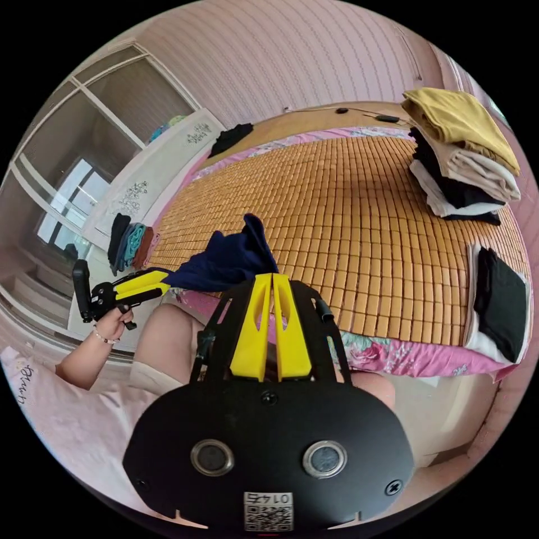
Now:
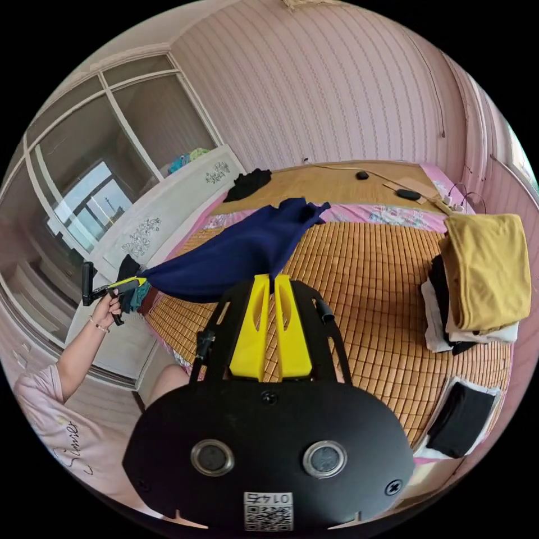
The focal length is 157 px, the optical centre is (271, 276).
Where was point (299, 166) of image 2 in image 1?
[280, 115]
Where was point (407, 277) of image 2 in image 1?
[395, 165]
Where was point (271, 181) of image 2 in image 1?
[253, 130]
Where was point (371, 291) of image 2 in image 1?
[361, 176]
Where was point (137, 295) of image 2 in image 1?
[130, 247]
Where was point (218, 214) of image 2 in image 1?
[204, 167]
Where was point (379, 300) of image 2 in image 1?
[370, 181]
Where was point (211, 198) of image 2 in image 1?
[196, 157]
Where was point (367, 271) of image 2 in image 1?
[354, 164]
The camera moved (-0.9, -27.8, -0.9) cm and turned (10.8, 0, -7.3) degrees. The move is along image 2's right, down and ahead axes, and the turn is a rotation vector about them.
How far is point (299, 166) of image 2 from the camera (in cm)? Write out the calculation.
Match in image 1: (280, 115)
Lens distortion: too large to triangulate
Estimated depth ≈ 161.7 cm
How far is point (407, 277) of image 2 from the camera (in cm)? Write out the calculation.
Match in image 1: (395, 165)
Lens distortion: too large to triangulate
Estimated depth ≈ 47.0 cm
